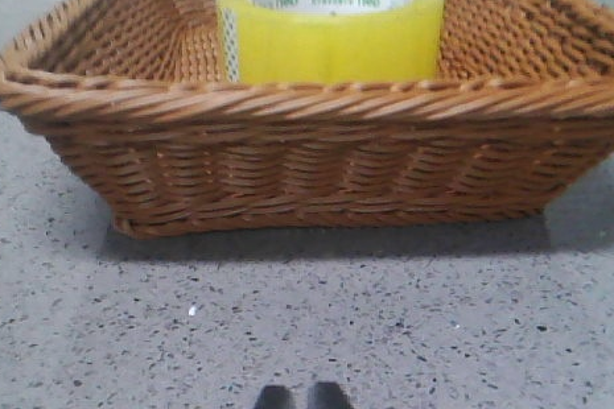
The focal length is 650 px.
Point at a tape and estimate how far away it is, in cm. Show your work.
Position in the image: (284, 33)
Endpoints: (221, 35), (439, 35)
Size in the image = 439 - 221 = 218 px
Real size ≈ 10.1 cm
Distance = focal length * real size / size in the image = 650 * 10.1 / 218 = 30.1 cm
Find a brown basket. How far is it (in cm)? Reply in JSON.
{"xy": [366, 170], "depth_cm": 22.7}
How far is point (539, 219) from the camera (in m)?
0.268
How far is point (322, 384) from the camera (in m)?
0.111
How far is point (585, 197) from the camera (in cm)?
28.4
